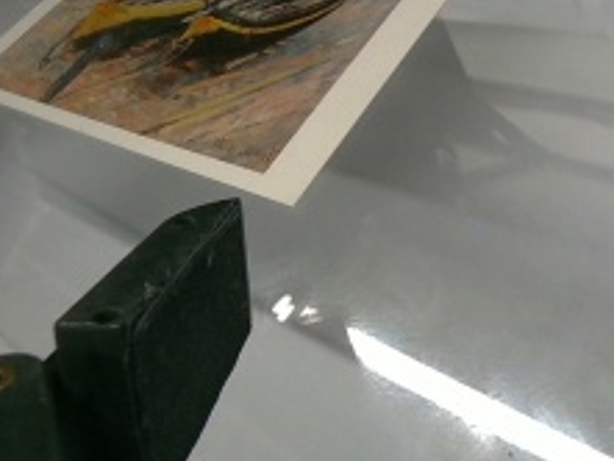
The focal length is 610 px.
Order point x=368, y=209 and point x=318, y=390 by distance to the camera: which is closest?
point x=318, y=390

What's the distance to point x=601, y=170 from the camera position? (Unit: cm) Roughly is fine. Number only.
16

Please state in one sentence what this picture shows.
The picture shows a dark gripper finger above a shiny grey surface, with part of a white-bordered art print lying near the top.

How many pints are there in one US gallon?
Eight pints

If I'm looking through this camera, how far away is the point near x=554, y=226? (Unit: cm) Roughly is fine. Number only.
16

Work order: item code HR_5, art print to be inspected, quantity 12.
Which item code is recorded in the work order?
HR_5

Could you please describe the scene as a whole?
A glossy grey surface fills most of the view and reflects bright light towards the lower right. A print of a painting with a pale border extends beyond the top edge, and a dark, worn gripper finger occupies the lower left.

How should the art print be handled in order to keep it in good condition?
It should be held gently by its pale border, without bending it or touching the painted image.

